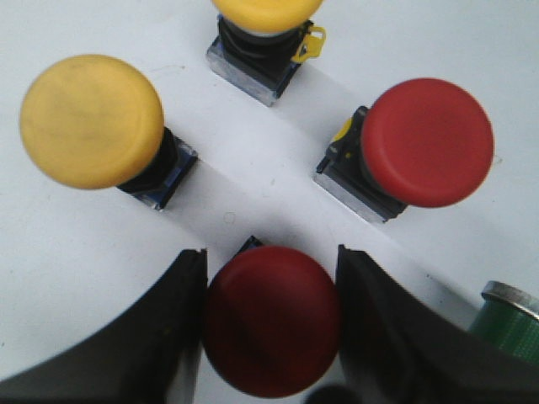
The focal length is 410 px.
[INFO] the red button seen at (427, 140) observed depth: 119 mm
[INFO] the round yellow plastic push button seen at (93, 121) observed depth: 112 mm
[INFO] the round yellow plastic push button seen at (93, 121) width: 37 mm
[INFO] the red button seen at (427, 140) - width: 38 mm
